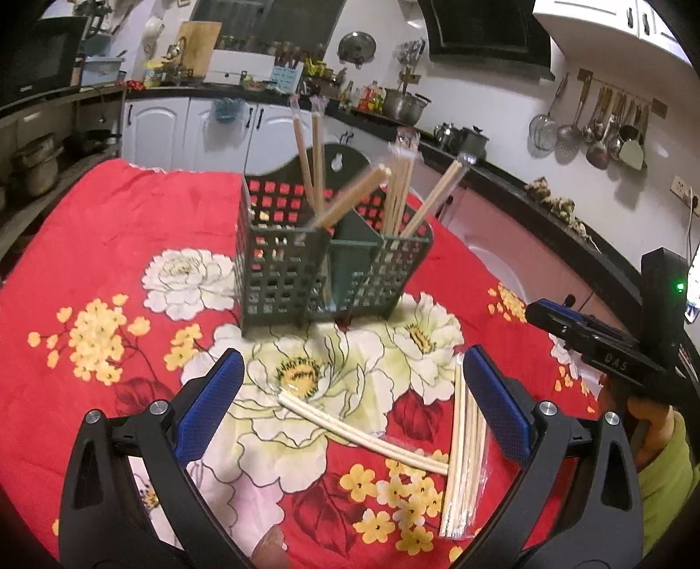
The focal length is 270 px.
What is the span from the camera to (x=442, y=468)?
171 millimetres

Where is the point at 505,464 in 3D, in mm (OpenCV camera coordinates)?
(150, 178, 180)

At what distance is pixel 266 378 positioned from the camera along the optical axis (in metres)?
0.20

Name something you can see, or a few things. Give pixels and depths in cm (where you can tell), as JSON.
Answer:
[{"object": "dark green perforated utensil caddy", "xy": [323, 272], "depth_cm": 22.7}, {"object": "yellow-green sleeve", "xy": [665, 464]}, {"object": "red flowered tablecloth", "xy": [109, 228]}]

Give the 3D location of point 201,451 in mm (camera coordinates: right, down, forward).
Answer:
(-47, 55, 63)

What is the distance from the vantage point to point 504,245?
505mm

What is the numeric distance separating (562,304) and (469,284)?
196 mm

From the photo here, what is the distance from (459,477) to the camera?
16.2 cm

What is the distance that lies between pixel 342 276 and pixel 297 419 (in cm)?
13.2

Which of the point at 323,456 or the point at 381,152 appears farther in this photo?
the point at 381,152

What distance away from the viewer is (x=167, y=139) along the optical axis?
3.732 feet

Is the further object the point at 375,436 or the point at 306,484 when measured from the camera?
the point at 375,436

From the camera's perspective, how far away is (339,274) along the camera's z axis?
0.25 metres

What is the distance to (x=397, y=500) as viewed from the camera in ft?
0.47

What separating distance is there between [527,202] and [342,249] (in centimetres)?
42.4

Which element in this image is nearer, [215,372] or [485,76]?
[215,372]

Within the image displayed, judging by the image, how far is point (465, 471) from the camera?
16.6cm

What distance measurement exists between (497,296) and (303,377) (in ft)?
1.19
